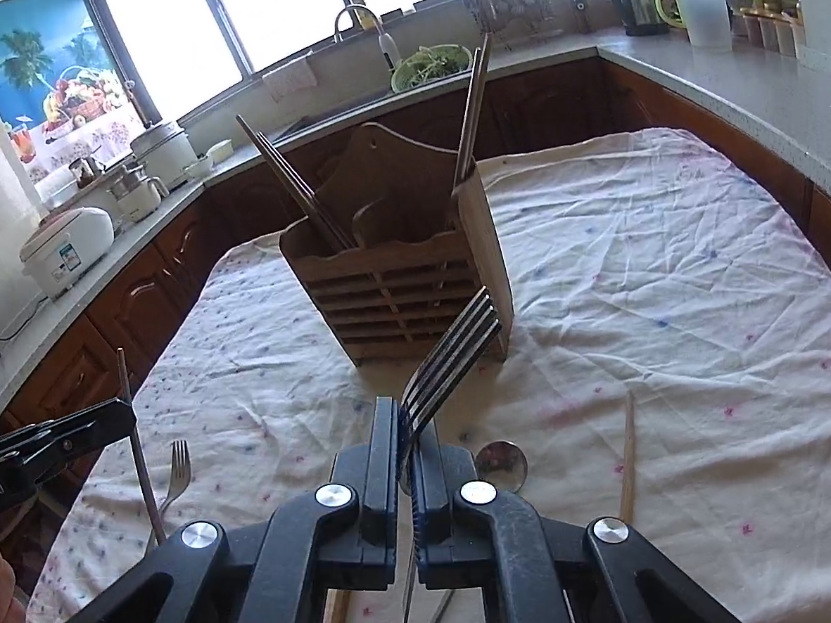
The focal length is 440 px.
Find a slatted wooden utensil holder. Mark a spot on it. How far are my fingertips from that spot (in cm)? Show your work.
Where the fingertips would meet: at (400, 416), depth: about 12.9 cm
Slatted wooden utensil holder: at (389, 294), depth: about 31.9 cm
Forward = object depth - fingertip depth = 31.9 - 12.9 = 19.0 cm
Right of the fingertips: about -0.7 cm
Down from the fingertips: about -3.8 cm
Total distance = sqrt(forward^2 + right^2 + down^2) = sqrt(19.0^2 + (-0.7)^2 + (-3.8)^2) = 19.4 cm
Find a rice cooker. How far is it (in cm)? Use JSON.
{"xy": [72, 241], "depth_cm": 108.1}
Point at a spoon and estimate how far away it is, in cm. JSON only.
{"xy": [499, 463], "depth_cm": 23.9}
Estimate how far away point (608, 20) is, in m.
1.212
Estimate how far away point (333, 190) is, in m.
0.349
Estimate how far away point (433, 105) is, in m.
1.199
